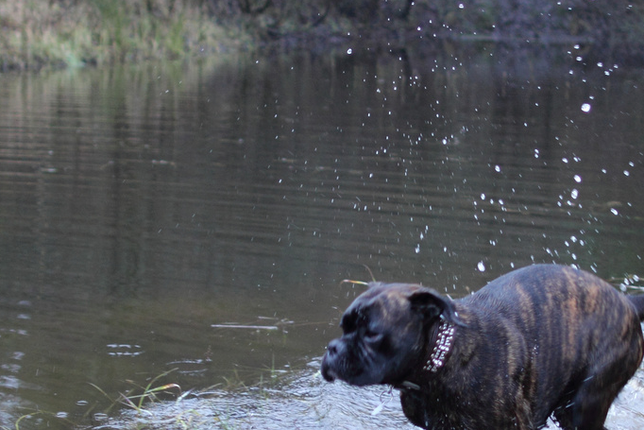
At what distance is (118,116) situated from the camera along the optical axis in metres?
17.0

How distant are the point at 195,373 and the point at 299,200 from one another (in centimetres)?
521

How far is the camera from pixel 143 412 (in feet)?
18.2

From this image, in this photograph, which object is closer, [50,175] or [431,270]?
[431,270]

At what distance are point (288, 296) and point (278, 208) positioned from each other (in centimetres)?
303

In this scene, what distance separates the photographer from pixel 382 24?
130 ft

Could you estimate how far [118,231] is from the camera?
972 cm

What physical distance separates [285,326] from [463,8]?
3675 centimetres

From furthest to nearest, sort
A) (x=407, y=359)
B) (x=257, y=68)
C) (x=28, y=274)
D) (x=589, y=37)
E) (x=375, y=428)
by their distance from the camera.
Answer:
(x=589, y=37) > (x=257, y=68) > (x=28, y=274) > (x=375, y=428) > (x=407, y=359)

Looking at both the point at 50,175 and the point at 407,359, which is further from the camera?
the point at 50,175

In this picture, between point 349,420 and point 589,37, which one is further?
point 589,37

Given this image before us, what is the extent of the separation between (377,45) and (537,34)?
21.0 feet

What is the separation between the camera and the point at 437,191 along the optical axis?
12.1 meters

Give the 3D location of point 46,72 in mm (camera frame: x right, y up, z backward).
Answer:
(-5316, 2731, -23746)

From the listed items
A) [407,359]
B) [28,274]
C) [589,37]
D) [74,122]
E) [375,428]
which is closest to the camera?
[407,359]

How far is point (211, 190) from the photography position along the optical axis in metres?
11.7

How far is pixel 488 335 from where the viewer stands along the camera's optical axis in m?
4.49

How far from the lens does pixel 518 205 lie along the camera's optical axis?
11.5 m

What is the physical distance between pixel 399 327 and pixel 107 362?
8.39 ft

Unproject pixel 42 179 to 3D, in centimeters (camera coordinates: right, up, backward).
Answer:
(-271, 34, -1186)

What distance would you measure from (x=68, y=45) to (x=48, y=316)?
1905 centimetres

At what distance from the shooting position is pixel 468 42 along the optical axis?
4269 centimetres

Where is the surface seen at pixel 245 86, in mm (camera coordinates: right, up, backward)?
(-1424, 2373, -22684)
